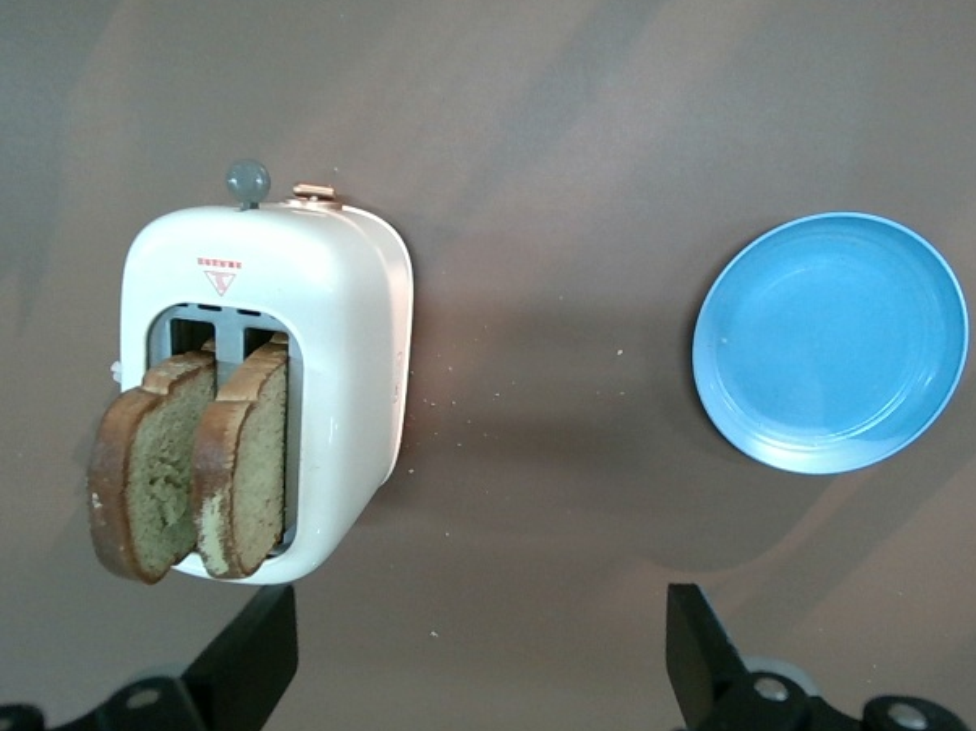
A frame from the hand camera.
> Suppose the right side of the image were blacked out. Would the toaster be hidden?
no
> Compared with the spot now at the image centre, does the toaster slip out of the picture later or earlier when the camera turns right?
earlier
